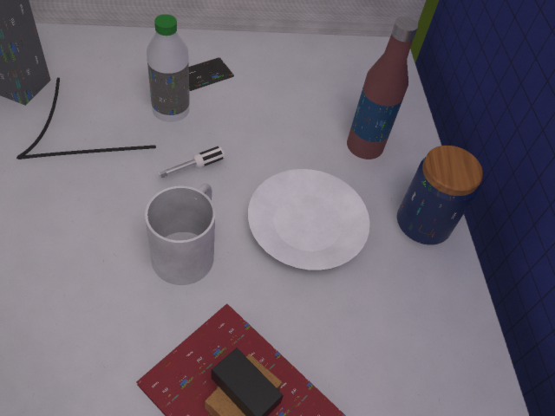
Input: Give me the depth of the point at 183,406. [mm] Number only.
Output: 642
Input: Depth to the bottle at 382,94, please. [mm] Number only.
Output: 795
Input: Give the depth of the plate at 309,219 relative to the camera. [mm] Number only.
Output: 819
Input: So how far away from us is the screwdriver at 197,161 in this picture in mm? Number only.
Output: 842
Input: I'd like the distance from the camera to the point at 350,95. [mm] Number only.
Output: 986
